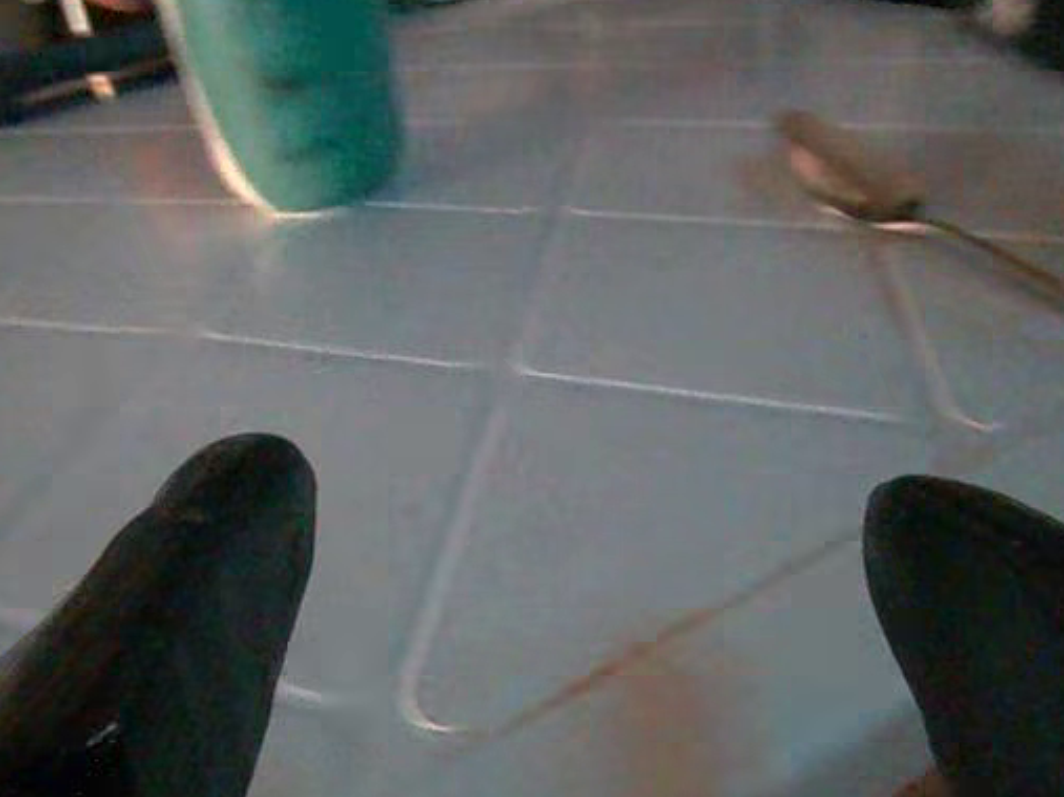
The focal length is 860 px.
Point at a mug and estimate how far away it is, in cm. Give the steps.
Position in the image: (282, 63)
Endpoints: (182, 80), (391, 61)
Size in pixels = √((391 - 182)² + (80 - 61)²) = 210 px
True size ≈ 7.8 cm
Depth = focal length × true size / size in pixels = 860 × 7.8 / 210 = 31.9 cm
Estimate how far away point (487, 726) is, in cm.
14.6
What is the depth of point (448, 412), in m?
0.224
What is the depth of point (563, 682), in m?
0.153
